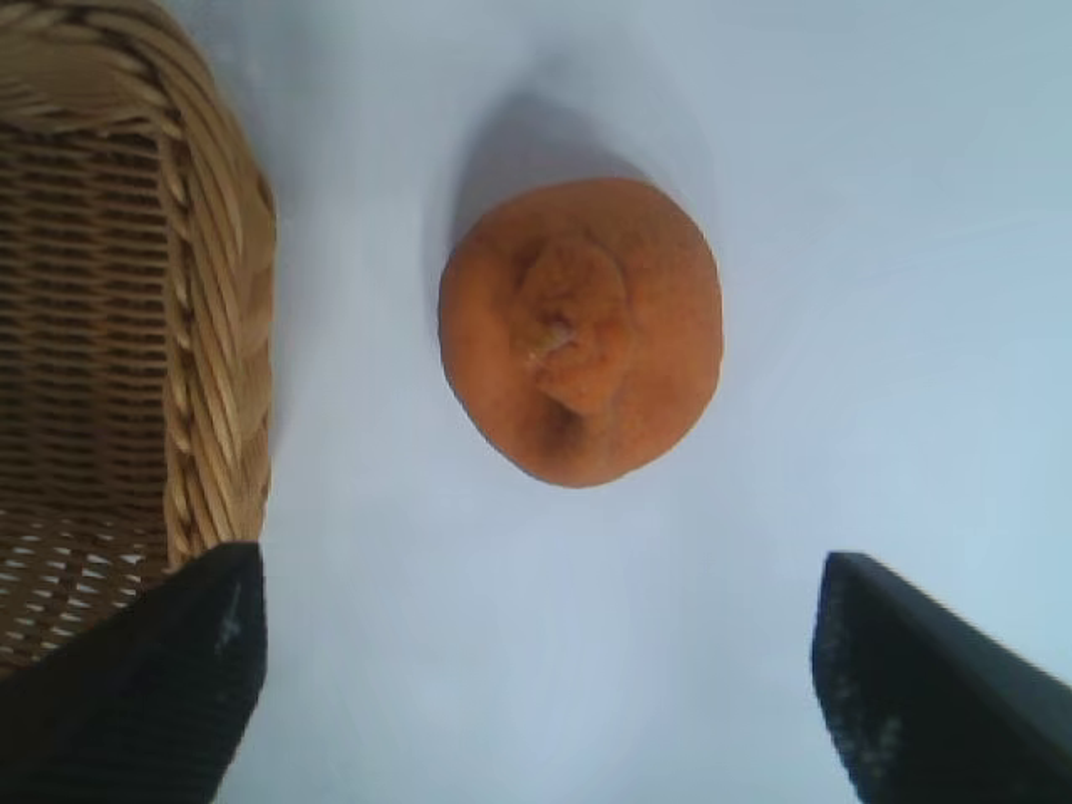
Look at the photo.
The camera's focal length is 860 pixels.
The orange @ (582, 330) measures 3.0 in across.
